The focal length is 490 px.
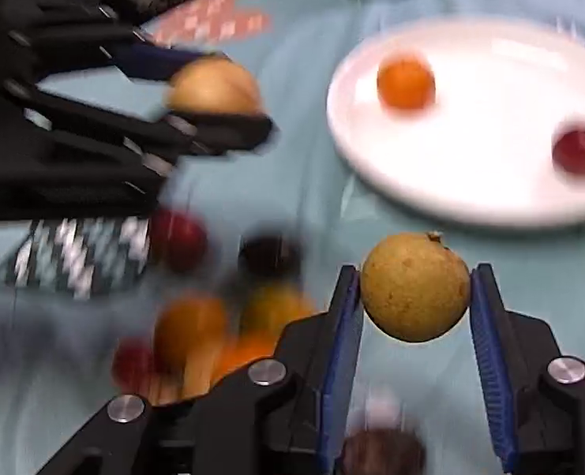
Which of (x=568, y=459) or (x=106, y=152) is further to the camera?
(x=106, y=152)

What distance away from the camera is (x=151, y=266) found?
1.025ft

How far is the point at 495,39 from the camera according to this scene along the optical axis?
39.2cm

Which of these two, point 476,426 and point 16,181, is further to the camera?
point 476,426

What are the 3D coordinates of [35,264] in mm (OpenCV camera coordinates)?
(-194, 27, 328)

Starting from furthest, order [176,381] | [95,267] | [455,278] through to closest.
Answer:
1. [95,267]
2. [176,381]
3. [455,278]

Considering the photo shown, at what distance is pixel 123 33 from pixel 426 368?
0.217m

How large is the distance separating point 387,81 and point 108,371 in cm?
28.3

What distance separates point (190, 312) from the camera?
255 mm

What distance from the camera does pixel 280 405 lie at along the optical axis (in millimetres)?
77

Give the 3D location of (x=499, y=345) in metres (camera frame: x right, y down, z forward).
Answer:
(0.036, 0.021, 0.082)

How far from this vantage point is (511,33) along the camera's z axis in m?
0.386

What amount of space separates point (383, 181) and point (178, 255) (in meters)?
0.132

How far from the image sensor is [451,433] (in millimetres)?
215

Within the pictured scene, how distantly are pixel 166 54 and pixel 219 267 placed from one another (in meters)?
0.139

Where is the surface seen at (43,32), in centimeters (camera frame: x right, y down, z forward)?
(-10.6, -7.4, 16.6)

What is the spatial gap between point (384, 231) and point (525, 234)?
0.088 metres

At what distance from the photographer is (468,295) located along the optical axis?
4.23 inches

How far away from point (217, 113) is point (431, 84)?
0.226m

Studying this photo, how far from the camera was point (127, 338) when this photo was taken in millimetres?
280

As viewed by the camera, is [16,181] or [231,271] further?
[231,271]

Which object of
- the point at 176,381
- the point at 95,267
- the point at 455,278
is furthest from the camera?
the point at 95,267

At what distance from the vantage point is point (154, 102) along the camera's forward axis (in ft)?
1.420
